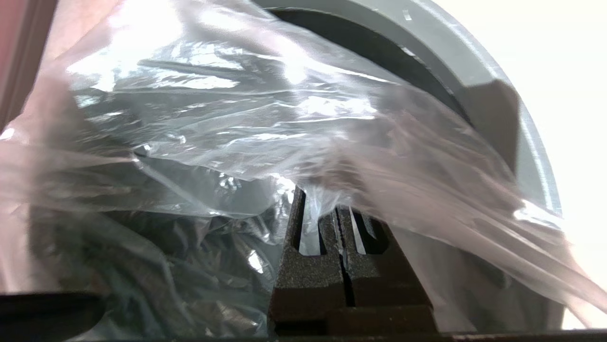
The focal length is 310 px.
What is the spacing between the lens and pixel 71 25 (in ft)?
1.795

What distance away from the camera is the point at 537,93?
0.302 m

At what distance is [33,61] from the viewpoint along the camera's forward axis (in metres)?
0.575

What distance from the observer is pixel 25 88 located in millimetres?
578

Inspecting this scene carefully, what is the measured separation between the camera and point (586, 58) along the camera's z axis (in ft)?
0.972
